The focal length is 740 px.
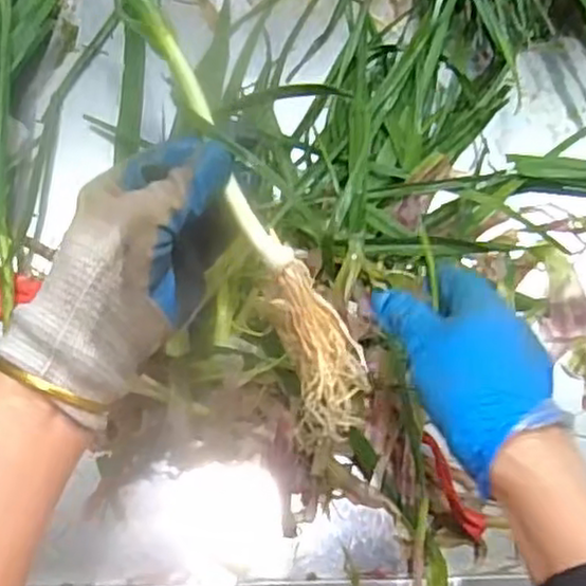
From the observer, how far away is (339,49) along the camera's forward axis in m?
0.653

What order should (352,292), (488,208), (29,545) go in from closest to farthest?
(29,545)
(352,292)
(488,208)

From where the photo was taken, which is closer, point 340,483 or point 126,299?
point 126,299

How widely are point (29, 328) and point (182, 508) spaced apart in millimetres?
250

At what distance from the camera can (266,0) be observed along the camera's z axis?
670 millimetres

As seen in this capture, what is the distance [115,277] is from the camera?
33.9 cm

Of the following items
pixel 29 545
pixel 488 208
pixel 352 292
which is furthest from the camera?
pixel 488 208

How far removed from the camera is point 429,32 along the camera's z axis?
62.9 cm

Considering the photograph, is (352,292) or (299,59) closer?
(352,292)

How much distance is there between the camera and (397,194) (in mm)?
566

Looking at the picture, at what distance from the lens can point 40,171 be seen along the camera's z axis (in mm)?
615

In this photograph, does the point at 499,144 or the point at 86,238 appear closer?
the point at 86,238

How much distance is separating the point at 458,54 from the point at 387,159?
0.151 m

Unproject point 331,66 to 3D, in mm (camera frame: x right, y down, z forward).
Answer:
(33, -197, 647)

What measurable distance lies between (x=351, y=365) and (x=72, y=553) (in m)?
0.295

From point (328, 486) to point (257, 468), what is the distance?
0.051 metres

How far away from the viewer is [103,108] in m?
0.636

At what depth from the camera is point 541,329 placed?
1.926 ft

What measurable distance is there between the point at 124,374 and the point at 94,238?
0.223 ft

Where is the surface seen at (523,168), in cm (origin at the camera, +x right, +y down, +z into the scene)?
(18.5, -10.1, 61.9)

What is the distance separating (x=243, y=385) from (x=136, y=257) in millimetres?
217

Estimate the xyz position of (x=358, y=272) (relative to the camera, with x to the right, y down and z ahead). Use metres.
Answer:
(0.044, -0.014, 0.521)

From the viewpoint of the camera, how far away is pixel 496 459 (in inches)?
14.47
